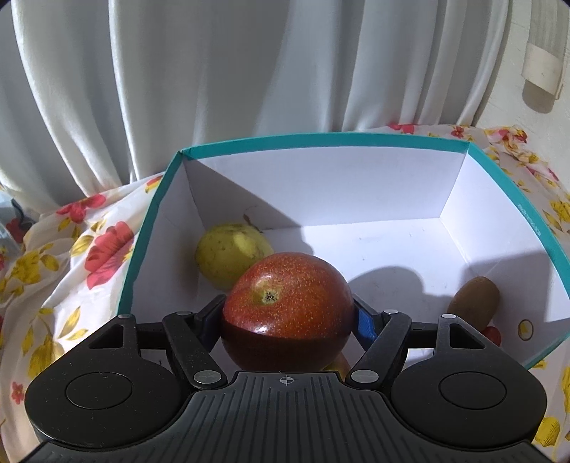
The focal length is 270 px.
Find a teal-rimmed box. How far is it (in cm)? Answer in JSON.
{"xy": [320, 137], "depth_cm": 21.3}
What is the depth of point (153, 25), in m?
0.20
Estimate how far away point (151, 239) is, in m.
0.15
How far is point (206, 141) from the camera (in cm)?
35.6
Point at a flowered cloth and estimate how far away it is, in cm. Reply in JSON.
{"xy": [82, 256], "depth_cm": 25.1}
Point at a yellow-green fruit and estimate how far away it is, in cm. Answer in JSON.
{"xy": [228, 249], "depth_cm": 20.3}
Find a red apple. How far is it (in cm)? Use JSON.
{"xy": [285, 302], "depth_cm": 10.4}
